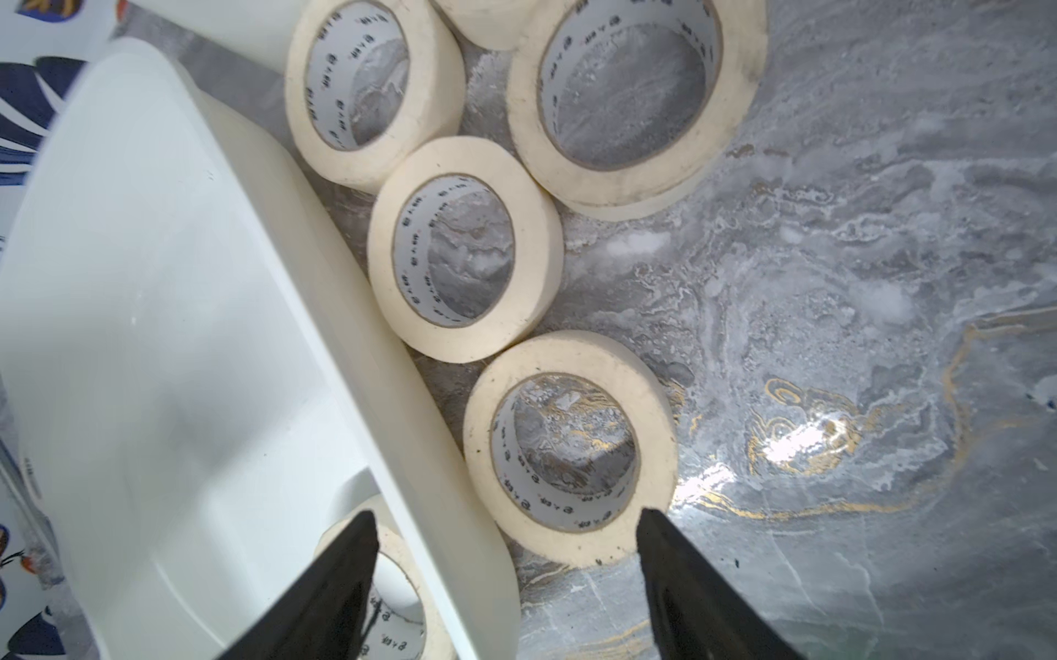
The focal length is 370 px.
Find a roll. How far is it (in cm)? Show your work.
Location: (570, 528)
Edge pixels: (551, 333), (590, 565)
Size in pixels = √((590 − 551)² + (565 − 333)²) = 235 px
Physical size ≈ 11.6 cm
Depth = focal length × physical size ÷ size in pixels = 370 × 11.6 ÷ 235 = 18.3 cm
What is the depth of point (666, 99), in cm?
19.7
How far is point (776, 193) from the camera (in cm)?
18.3
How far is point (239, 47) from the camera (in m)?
0.238
